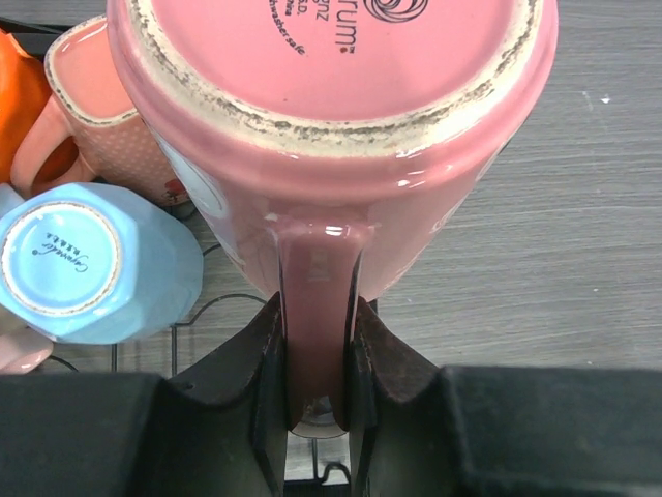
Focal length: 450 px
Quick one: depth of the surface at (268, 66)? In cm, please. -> 7.2 centimeters, roughly.
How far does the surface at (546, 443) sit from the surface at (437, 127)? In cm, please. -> About 5.0 centimeters, straight-line.
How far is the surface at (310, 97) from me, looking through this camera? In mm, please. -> The depth is 71 millimeters.
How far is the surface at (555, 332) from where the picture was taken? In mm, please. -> I'd estimate 349 millimeters.
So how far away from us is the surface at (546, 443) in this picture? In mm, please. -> 31 millimeters.
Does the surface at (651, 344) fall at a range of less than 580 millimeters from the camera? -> Yes.
